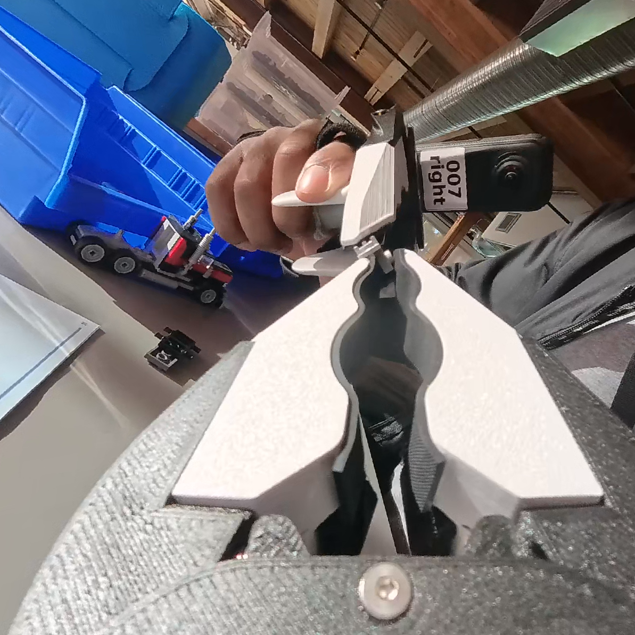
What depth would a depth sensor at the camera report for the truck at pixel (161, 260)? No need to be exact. ~385 millimetres
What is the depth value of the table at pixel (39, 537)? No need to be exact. ~159 millimetres
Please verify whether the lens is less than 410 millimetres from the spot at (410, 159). yes
